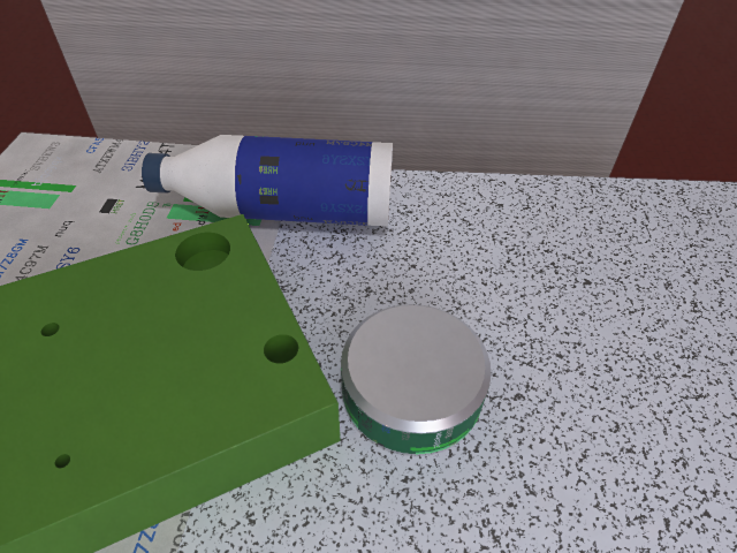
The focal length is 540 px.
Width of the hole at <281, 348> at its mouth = 19 millimeters
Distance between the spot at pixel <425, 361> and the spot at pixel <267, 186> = 173 millimeters
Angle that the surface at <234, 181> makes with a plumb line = 33°
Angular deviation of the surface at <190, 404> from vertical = 90°
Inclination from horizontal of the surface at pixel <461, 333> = 1°
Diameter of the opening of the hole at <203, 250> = 34 millimeters
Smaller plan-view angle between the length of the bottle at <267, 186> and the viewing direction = 87°
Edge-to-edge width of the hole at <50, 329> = 10 millimeters
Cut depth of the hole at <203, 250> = 17 millimeters
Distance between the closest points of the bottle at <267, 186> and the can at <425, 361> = 85 millimeters
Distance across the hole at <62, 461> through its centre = 7 millimeters
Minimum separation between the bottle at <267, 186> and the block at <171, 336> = 24 millimeters
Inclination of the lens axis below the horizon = 48°
